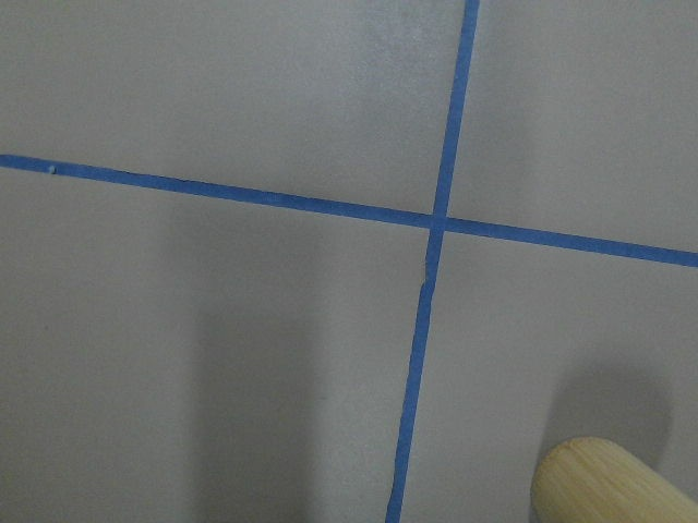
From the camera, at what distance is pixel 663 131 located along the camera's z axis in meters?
0.36

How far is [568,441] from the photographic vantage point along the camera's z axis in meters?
0.36

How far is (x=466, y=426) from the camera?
36.7cm

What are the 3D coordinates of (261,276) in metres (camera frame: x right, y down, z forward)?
(-0.066, 0.012, 0.371)

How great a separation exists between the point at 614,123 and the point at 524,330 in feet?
0.53

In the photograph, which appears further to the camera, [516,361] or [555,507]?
[516,361]

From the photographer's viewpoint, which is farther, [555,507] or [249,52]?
[249,52]

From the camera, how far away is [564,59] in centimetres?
36.3

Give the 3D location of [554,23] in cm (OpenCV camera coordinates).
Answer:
(14.7, -17.1, 36.3)

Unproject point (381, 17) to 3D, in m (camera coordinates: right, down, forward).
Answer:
(0.022, -0.176, 0.367)

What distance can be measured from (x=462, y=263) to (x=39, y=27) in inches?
14.18

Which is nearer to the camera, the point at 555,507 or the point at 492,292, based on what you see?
the point at 555,507

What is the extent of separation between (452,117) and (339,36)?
101 mm

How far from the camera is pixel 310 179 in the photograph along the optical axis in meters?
0.37

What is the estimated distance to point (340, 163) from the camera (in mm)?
369

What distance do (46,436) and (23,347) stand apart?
0.227 feet

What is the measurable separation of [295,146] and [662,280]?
283mm

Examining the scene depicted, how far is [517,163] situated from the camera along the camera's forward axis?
1.196 feet

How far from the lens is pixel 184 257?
1.223ft

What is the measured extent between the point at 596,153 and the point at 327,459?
296 millimetres

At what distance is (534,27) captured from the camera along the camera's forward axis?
0.36 m
